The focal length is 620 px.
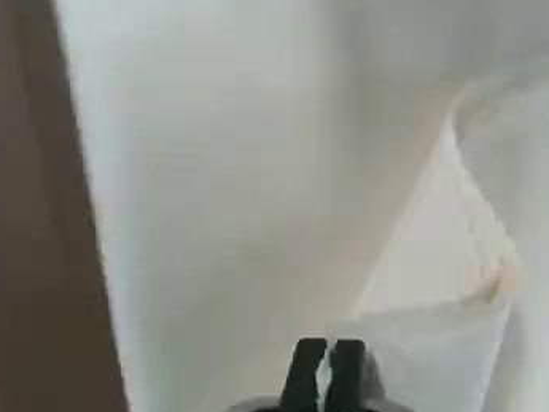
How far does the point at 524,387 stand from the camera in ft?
0.65

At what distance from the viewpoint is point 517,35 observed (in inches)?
8.30

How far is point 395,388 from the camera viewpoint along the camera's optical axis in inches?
5.94

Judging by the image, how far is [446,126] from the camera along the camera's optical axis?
0.644ft

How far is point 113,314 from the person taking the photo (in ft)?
0.69

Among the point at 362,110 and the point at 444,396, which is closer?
the point at 444,396

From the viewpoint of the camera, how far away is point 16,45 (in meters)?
0.20

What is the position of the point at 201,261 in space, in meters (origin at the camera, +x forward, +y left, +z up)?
(0.211, 0.023, -0.018)

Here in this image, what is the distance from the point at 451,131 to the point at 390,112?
25 mm

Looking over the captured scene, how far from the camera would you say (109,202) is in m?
0.20

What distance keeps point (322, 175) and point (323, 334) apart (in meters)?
0.05

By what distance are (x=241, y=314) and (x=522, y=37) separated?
0.14 metres

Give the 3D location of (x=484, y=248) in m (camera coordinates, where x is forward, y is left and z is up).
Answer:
(0.184, -0.064, -0.013)

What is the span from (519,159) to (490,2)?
0.06m

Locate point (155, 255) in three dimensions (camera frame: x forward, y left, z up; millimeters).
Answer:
(209, 38, -16)

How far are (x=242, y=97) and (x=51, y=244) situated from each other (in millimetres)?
76

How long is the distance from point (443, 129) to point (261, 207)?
65 millimetres

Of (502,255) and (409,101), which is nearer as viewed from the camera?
(502,255)

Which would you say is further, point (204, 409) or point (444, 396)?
point (204, 409)

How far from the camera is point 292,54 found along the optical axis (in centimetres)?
20.3

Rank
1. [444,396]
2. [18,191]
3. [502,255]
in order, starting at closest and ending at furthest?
[444,396]
[502,255]
[18,191]

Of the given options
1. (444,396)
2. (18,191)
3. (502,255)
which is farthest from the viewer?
(18,191)

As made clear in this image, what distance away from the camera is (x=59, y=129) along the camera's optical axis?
20.6 cm
